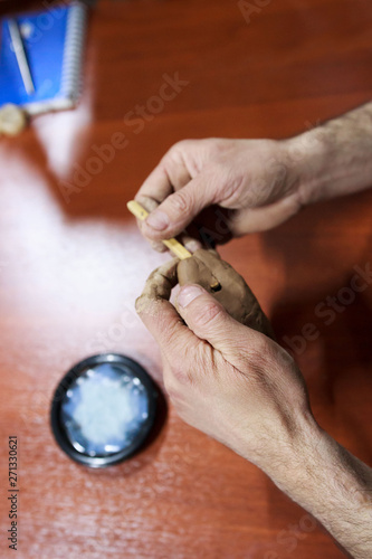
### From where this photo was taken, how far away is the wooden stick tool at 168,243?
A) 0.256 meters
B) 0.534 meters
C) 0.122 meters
B)

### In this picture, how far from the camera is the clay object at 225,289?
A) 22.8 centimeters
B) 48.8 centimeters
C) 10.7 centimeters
B)

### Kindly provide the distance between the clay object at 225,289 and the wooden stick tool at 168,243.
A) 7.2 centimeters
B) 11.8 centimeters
A)

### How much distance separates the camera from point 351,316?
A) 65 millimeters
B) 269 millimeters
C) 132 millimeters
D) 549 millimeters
D)

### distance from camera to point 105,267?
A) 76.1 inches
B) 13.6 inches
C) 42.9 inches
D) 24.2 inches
D)

